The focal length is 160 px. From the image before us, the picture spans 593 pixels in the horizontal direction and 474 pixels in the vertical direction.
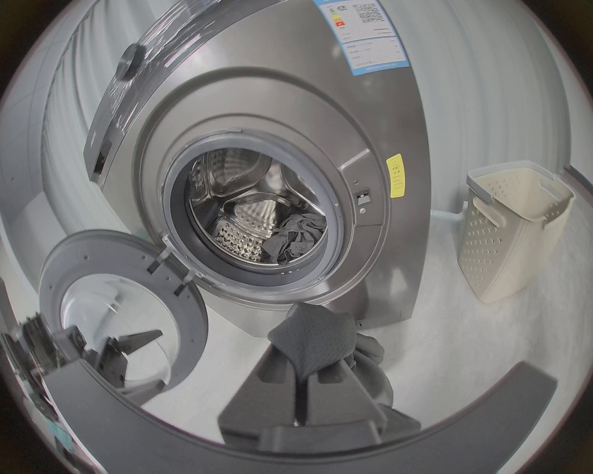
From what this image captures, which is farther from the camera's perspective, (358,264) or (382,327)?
(382,327)

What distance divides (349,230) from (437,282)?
0.52 m

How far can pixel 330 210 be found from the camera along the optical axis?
0.22m

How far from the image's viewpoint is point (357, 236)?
244 mm

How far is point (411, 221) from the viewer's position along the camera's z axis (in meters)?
0.21

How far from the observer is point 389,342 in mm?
405

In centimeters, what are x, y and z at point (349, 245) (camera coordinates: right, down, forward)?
(8.6, 1.5, 25.6)

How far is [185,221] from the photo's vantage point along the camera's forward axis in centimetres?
30.0

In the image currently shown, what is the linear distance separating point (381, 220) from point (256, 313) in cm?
40.3

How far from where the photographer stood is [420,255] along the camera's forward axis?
0.25 metres

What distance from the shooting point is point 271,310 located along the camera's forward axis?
0.40m

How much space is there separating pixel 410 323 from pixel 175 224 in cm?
69.5

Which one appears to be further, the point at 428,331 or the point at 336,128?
the point at 428,331

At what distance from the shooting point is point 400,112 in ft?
0.42

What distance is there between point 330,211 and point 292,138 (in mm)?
107

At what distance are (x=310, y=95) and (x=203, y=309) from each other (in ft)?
1.55

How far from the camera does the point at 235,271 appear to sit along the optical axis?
15.04 inches

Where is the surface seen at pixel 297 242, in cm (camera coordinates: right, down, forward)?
(0.2, 1.4, 38.9)

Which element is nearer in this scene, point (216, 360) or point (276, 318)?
point (276, 318)

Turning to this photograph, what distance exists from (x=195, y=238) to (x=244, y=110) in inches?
11.32

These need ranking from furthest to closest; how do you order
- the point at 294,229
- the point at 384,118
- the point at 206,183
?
the point at 206,183, the point at 294,229, the point at 384,118

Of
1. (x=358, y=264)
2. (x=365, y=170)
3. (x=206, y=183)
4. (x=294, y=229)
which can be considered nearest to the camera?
(x=365, y=170)

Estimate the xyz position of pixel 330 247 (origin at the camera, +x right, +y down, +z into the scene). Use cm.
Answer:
(5.5, 1.8, 26.2)
